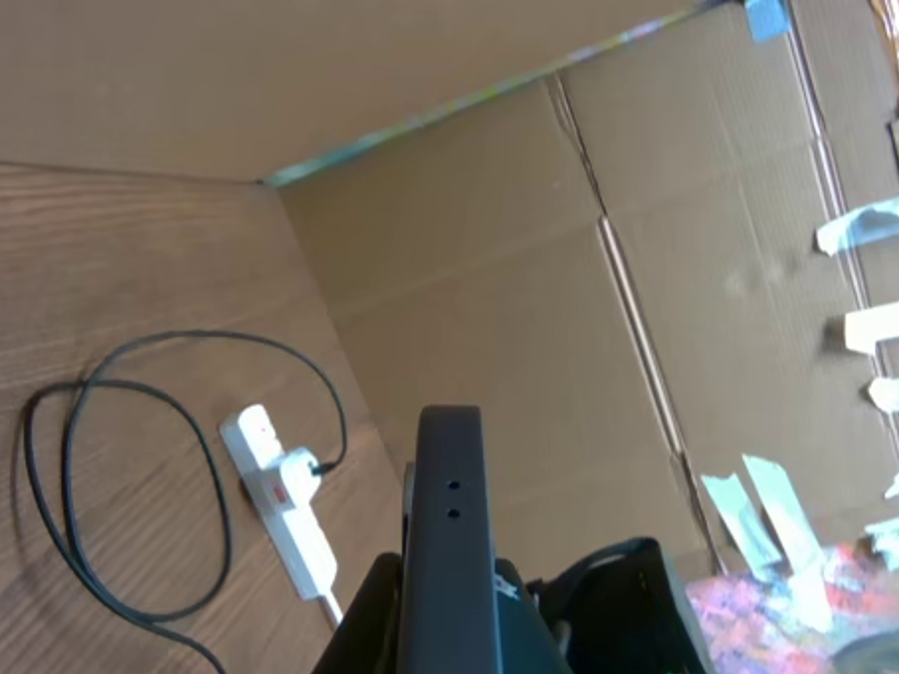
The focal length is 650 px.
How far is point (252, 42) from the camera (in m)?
0.458
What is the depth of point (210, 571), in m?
0.547
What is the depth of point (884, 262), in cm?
88.5
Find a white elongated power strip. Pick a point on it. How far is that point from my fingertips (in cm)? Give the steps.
Where the fingertips would meet: at (448, 585), depth ≈ 9.5 cm
White elongated power strip: at (280, 478), depth ≈ 62.0 cm
Ahead = object depth - fingertip depth = 62.0 - 9.5 = 52.5 cm
Right of the fingertips ≈ -16.8 cm
Down from the fingertips ≈ 8.3 cm
Distance = sqrt(ahead^2 + right^2 + down^2) = sqrt(52.5^2 + (-16.8)^2 + 8.3^2) = 55.7 cm
